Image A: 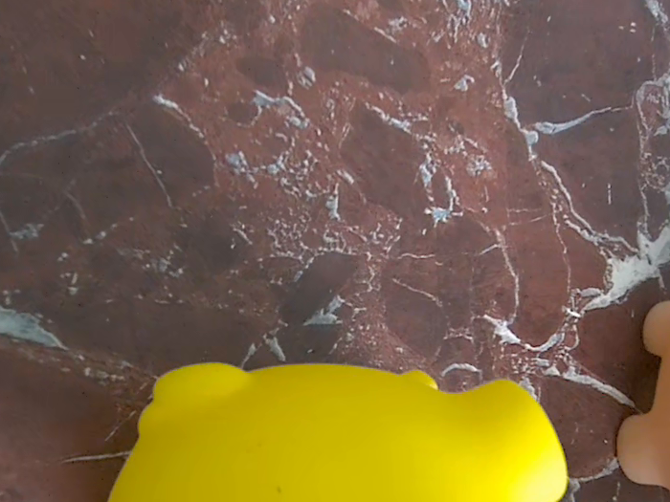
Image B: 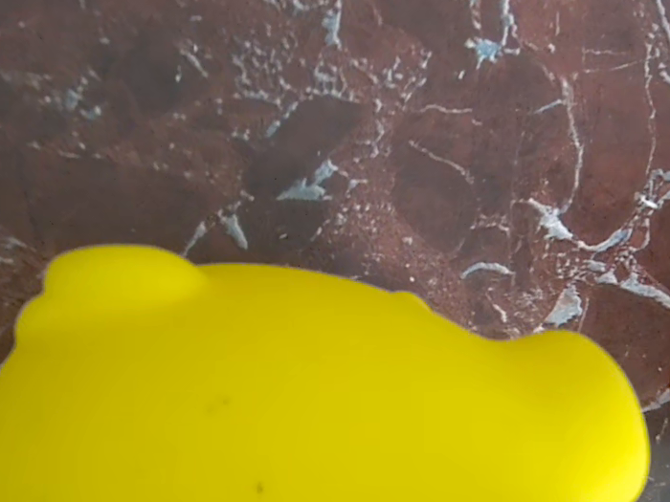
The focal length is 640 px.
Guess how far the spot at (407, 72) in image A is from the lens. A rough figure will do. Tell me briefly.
Depth: 252 millimetres.
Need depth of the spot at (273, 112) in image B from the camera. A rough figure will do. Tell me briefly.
Maybe 158 millimetres.
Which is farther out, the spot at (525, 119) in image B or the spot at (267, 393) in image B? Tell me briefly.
The more distant is the spot at (525, 119) in image B.
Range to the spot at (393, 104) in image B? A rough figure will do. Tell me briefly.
173 millimetres.
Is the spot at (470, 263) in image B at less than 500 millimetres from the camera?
yes
